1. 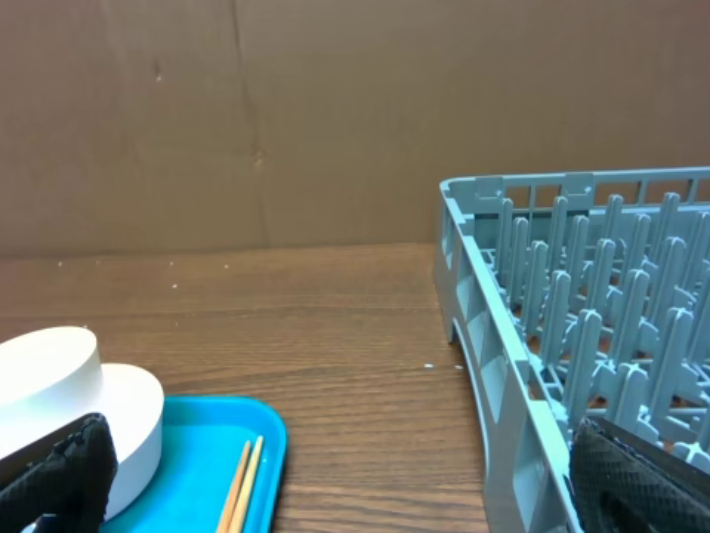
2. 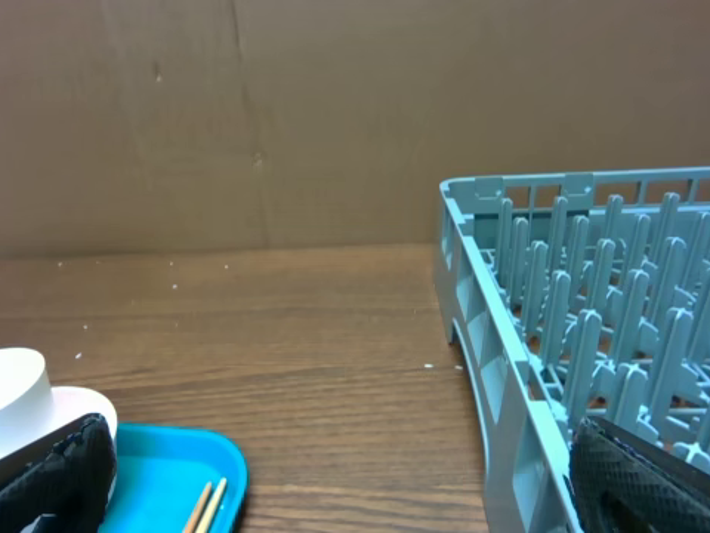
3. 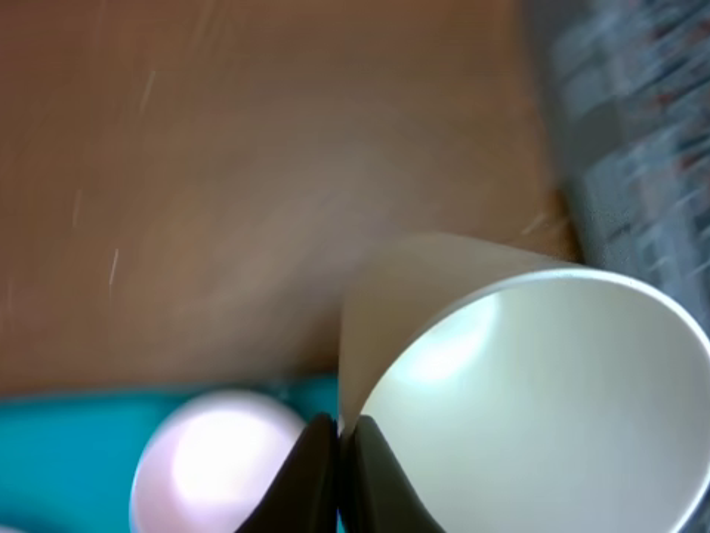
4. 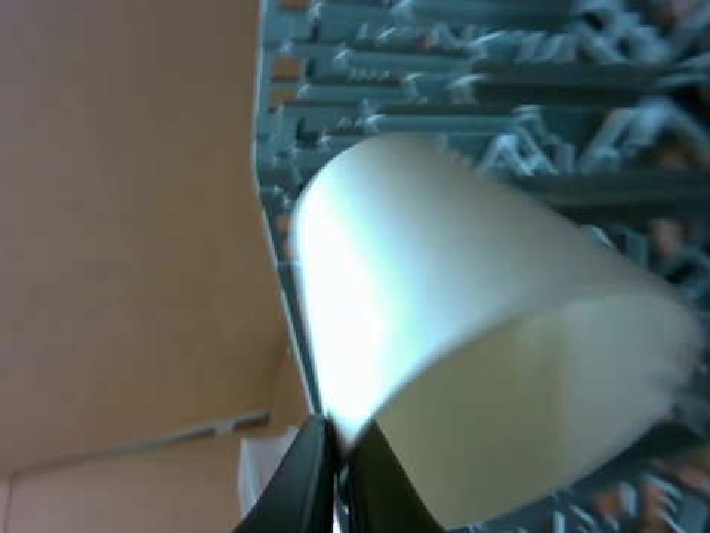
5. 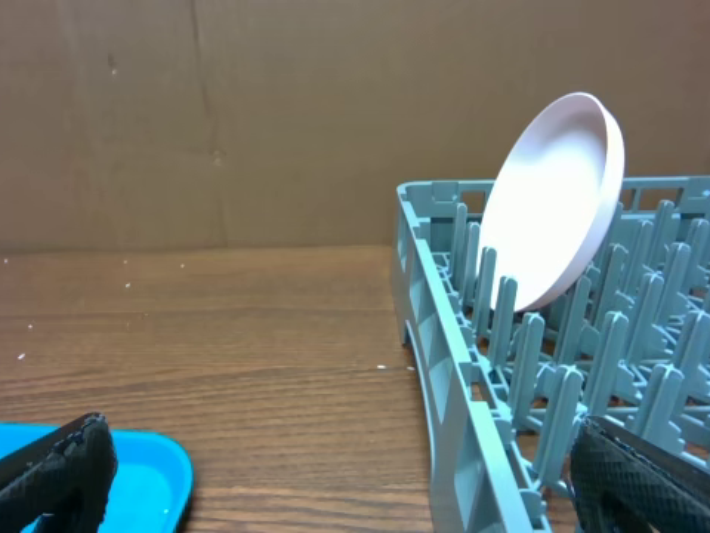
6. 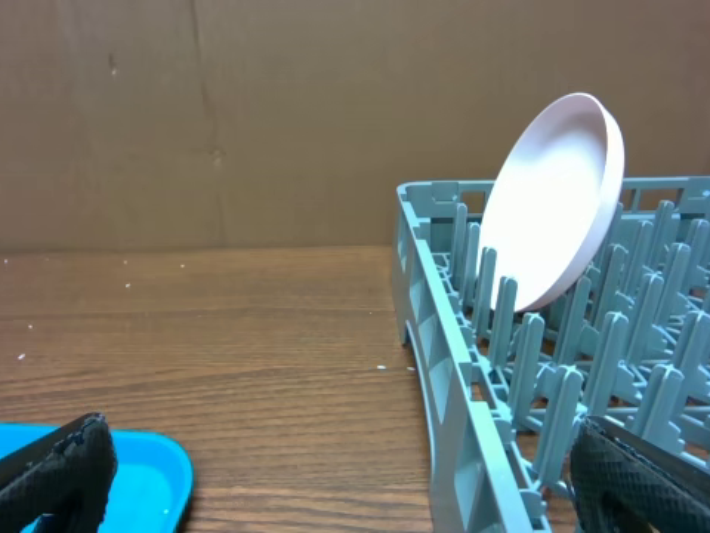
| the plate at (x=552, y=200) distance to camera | 42.3 cm. |
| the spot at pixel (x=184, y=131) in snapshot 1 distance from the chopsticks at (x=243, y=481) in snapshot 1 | 44.0 cm. |
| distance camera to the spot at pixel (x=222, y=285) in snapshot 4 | 77.6 cm. |
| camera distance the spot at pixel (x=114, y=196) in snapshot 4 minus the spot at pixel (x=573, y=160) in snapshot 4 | 34.8 cm. |
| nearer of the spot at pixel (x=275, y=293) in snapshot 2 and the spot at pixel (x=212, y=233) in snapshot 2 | The spot at pixel (x=275, y=293) in snapshot 2. |
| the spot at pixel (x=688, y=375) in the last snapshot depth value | 34.8 cm. |
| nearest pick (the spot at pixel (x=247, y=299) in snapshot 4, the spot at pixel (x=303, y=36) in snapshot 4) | The spot at pixel (x=303, y=36) in snapshot 4. |
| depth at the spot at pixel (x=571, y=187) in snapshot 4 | 14.7 cm. |
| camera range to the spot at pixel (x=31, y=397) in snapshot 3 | 33.0 cm. |
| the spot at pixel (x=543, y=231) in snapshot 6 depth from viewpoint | 41.8 cm. |
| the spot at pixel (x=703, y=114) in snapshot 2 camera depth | 57.2 cm. |
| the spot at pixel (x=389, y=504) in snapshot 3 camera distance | 6.0 cm. |
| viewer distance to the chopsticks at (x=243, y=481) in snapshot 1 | 30.5 cm. |
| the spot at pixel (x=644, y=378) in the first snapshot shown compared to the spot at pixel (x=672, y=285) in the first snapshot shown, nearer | The spot at pixel (x=644, y=378) in the first snapshot shown. |
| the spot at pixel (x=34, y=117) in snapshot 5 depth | 56.1 cm. |
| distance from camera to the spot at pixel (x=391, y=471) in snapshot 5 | 31.2 cm. |
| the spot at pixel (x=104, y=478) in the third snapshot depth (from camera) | 33.0 cm. |
